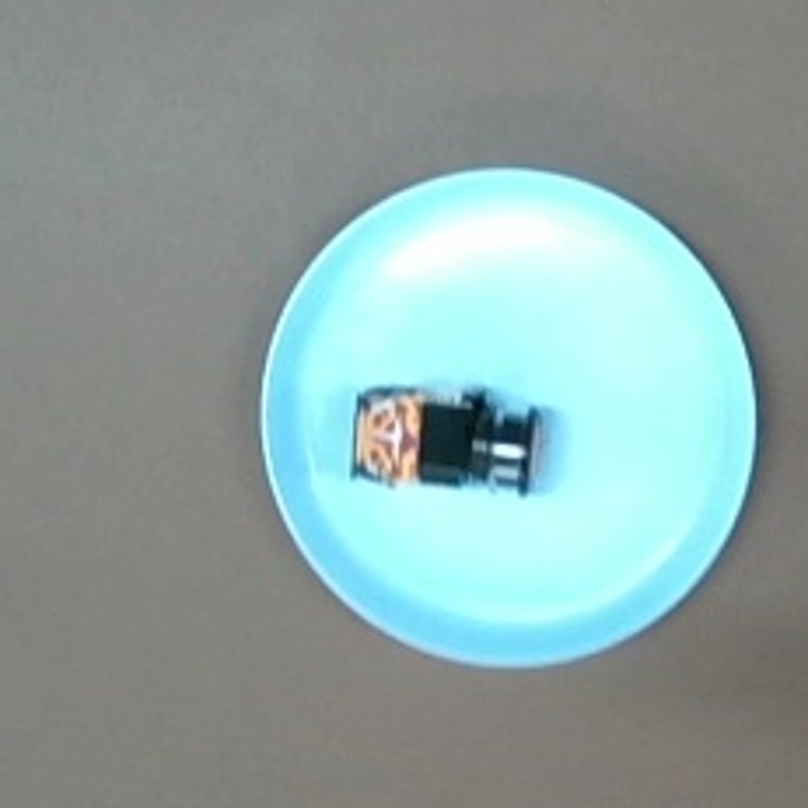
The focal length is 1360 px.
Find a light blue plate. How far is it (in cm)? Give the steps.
Pixel: (519, 285)
Edge pixels: (508, 173), (508, 666)
Size in the image = 666 − 173 = 493 px
True size ≈ 18.7 cm
Distance from the camera = focal length × true size / size in the image = 1360 × 18.7 / 493 = 51.6 cm
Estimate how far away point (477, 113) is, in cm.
50.4
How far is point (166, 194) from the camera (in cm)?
51.6
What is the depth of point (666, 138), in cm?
50.2
